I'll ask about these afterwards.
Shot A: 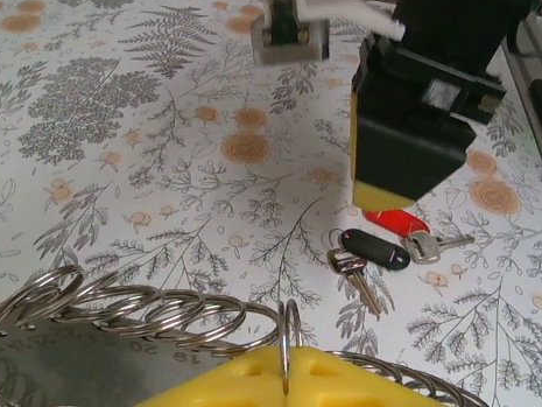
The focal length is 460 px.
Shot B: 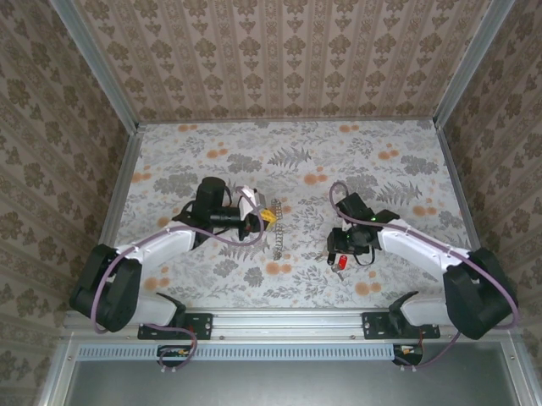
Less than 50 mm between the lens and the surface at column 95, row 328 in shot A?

no

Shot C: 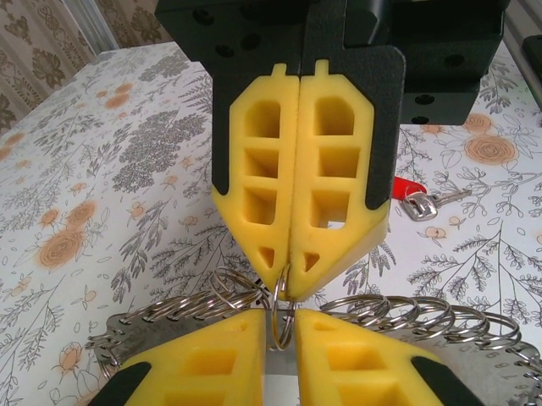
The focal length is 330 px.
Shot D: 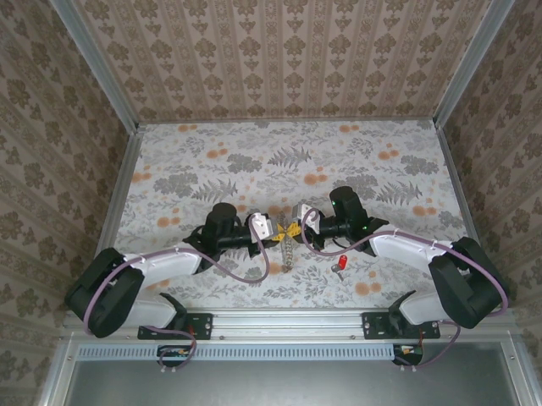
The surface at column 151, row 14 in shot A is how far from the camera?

521 mm

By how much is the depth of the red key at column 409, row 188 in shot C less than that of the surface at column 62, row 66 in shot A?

165 mm

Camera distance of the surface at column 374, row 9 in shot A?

218 mm

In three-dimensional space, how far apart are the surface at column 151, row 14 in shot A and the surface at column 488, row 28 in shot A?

414 mm

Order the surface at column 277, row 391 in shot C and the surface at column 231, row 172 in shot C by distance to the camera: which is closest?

the surface at column 231, row 172 in shot C

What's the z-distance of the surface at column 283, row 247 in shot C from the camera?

93 mm

